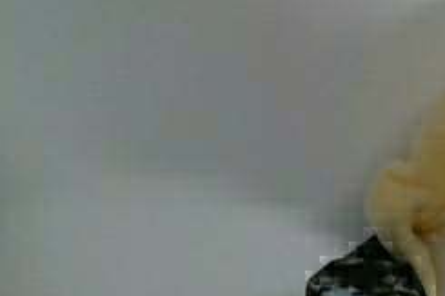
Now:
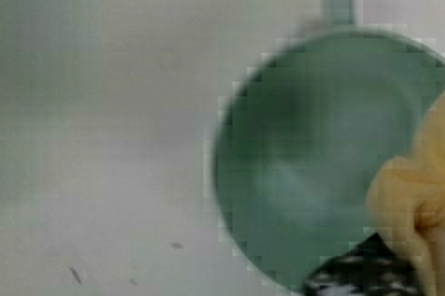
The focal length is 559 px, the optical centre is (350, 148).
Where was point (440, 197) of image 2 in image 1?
moved
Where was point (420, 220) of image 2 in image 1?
moved
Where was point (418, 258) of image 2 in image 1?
moved
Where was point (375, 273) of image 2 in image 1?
on the gripper
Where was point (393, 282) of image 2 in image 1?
on the gripper
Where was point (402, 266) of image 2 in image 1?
on the gripper
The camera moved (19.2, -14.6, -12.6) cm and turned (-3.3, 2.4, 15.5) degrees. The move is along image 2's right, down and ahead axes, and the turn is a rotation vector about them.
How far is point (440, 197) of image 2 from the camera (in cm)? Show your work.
In image 1: it moved, so can't triangulate
Estimated depth: about 13.9 cm
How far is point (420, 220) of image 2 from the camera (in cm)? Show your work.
In image 1: it moved, so can't triangulate
Estimated depth: about 14.1 cm
